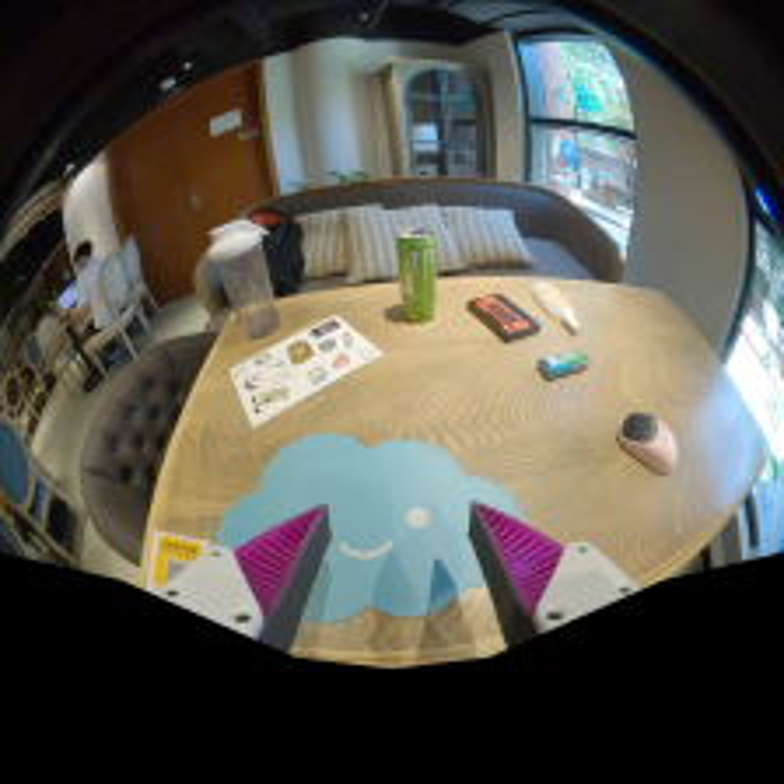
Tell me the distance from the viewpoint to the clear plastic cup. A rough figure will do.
39 cm
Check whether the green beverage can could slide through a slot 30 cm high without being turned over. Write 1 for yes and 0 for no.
1
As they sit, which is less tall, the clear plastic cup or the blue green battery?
The blue green battery
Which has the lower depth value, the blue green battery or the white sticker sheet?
The blue green battery
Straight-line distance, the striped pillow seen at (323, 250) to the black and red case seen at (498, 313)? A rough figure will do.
99 cm
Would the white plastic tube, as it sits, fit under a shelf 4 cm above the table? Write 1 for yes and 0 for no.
1
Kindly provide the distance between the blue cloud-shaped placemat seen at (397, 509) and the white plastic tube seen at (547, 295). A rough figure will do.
48 cm
